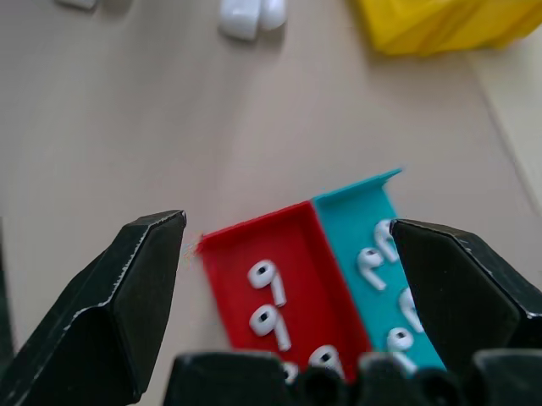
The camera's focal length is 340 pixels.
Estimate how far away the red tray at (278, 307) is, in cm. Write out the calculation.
True span ≈ 7.2 cm
Endpoints: (225, 327), (344, 283)
Span in pixels = √((344 - 225)² + (327 - 283)²) = 127 px
Depth = focal length · true span / span in pixels = 340 · 7.2 / 127 = 19.3 cm
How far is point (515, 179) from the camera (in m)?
0.269
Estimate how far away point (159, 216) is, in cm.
9.3
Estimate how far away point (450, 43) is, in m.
0.277
